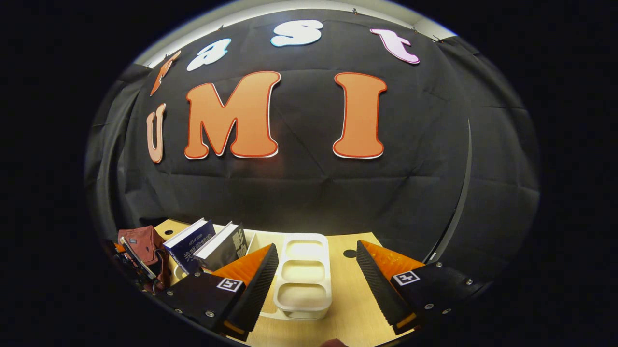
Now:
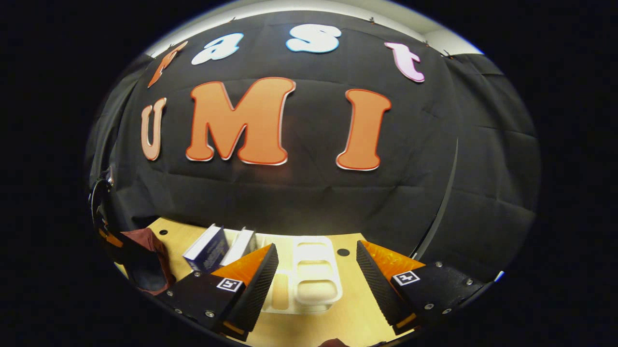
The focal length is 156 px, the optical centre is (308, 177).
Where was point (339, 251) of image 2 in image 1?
[346, 251]
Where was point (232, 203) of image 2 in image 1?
[231, 200]
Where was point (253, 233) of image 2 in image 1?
[238, 228]
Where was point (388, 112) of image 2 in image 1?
[385, 93]
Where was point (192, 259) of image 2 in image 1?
[169, 248]
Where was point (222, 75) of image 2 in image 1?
[214, 77]
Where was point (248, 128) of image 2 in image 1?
[238, 122]
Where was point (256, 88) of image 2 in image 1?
[244, 84]
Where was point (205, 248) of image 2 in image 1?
[185, 239]
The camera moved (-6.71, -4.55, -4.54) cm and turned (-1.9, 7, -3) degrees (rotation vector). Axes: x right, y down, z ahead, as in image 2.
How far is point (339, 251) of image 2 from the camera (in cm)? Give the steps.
Same point in image 1: (346, 251)
Lens distortion: too large to triangulate
Depth ≈ 54.2 cm
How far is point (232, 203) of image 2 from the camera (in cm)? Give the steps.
Same point in image 1: (231, 200)
Lens distortion: too large to triangulate
Depth ≈ 52.3 cm
